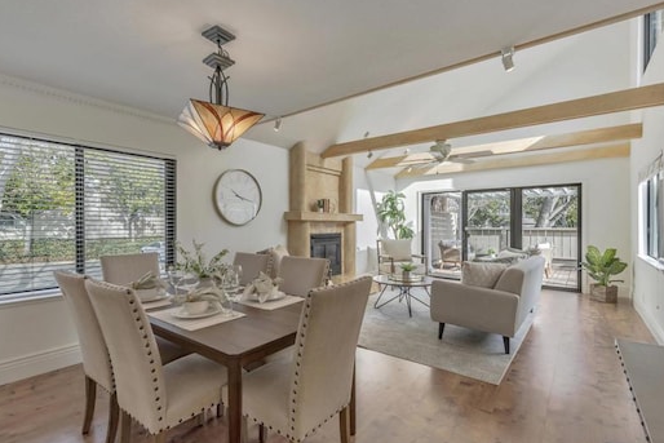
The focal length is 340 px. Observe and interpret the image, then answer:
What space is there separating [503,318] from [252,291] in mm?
2335

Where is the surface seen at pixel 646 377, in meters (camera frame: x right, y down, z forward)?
(1.19, 0.59, 1.29)

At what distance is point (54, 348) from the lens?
2.83 meters

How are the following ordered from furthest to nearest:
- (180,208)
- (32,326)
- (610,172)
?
(610,172)
(180,208)
(32,326)

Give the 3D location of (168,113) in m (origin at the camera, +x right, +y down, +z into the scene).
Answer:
(-1.73, -1.14, 3.54)

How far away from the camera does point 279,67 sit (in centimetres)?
265

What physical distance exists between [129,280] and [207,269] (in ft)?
3.34

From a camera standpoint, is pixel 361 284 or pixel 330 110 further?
pixel 330 110

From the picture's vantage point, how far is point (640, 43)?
466cm

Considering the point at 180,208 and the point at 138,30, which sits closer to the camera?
the point at 138,30

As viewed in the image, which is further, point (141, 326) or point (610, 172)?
point (610, 172)

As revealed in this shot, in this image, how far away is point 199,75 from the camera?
2775 millimetres

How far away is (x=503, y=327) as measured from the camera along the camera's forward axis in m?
3.14

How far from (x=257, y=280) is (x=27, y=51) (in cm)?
222

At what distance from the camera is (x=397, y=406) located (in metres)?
2.31

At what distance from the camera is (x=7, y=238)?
265 centimetres

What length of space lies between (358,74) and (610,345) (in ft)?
11.7

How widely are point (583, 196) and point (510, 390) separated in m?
4.94

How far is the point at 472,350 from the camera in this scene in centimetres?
322

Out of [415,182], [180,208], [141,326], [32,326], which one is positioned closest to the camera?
[141,326]

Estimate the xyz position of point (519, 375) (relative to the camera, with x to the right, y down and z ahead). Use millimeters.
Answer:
(1520, 1248, 2747)

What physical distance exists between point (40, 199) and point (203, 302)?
212 centimetres

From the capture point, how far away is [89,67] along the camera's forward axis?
254 cm
